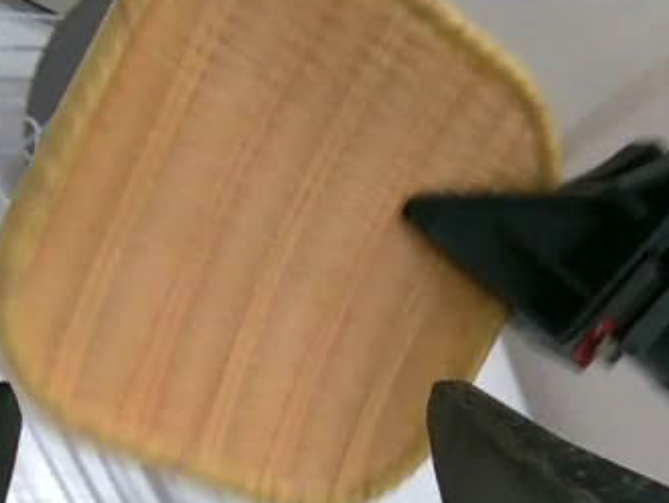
Operator: How far ahead along the tool axis is the woven yellow plate seen at (219,305) from the TCP? Give it in centimetres. Number only.
Robot: 10.1
